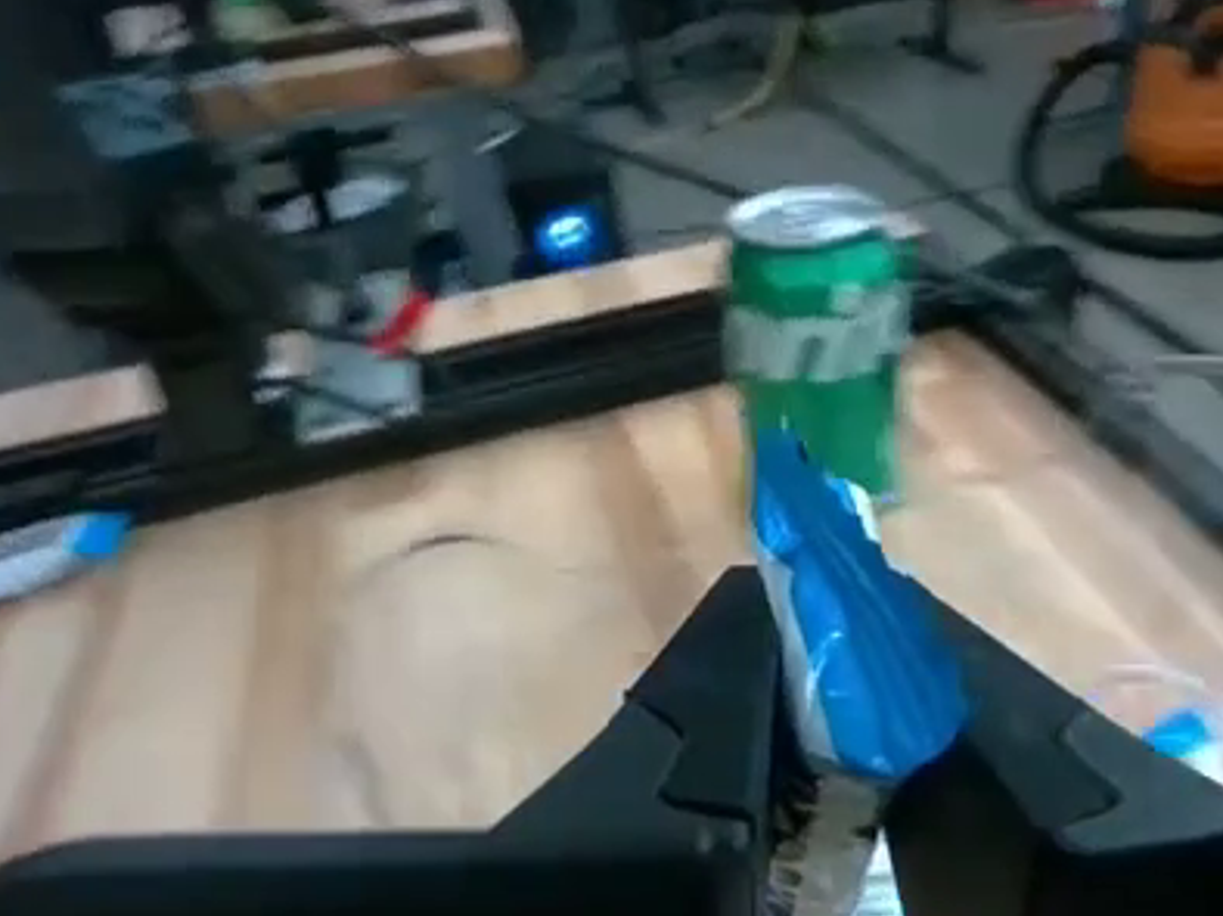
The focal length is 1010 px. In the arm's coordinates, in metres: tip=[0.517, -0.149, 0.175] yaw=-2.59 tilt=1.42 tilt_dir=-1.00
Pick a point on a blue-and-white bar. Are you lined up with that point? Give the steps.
Blue-and-white bar: pixel (845, 628)
Where the gripper would land if lowered vertically: below the image
Gap right in the image ~ -0.002 m
Gap up in the image ~ -0.021 m, ignoring height (the point only appears above the landing spot because of the viewpoint)
Image right, in the arm's axes = (cos(yaw), sin(yaw)) = (cos(-2.59), sin(-2.59)) = (-0.852, -0.524)
Image up, in the arm's axes = (-sin(yaw), cos(yaw)) = (0.524, -0.852)
Move = gap right * image right + gap up * image up = -0.002 * (-0.852, -0.524) + (-0.021) * (0.524, -0.852) = (-0.009, 0.019) m
Target = tip + move = (0.517, -0.149) + (-0.009, 0.019) = (0.508, -0.130) m
Length of the move = sqrt((-0.009)**2 + 0.019**2) = 0.021 m
Lined up (within 0.02 m)? 0.021 >= 0.02, so no
